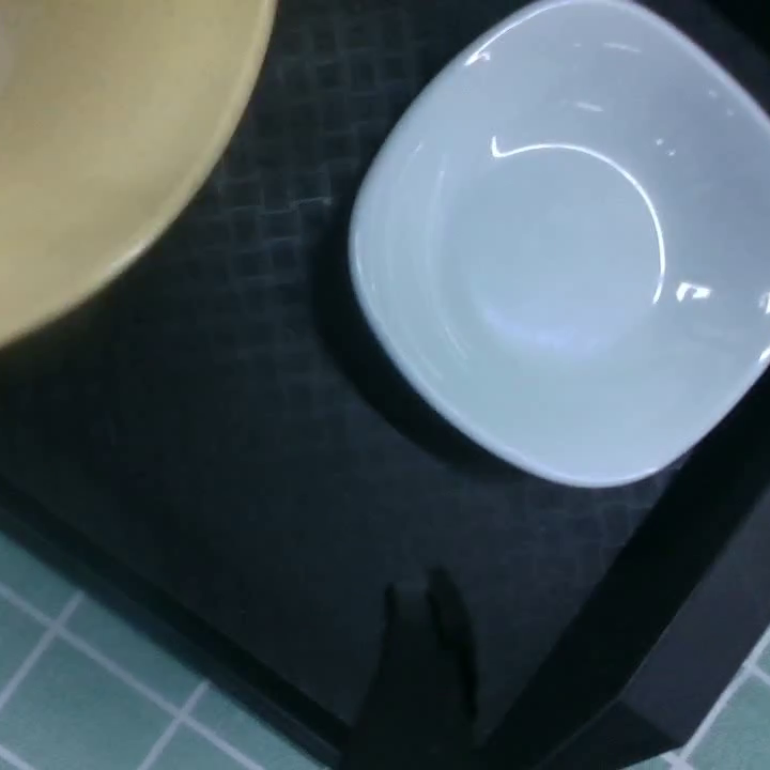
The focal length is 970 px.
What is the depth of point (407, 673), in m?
0.093
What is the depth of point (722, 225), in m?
0.302
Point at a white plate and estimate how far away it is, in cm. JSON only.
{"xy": [588, 233], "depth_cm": 31.2}
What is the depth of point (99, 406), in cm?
29.9
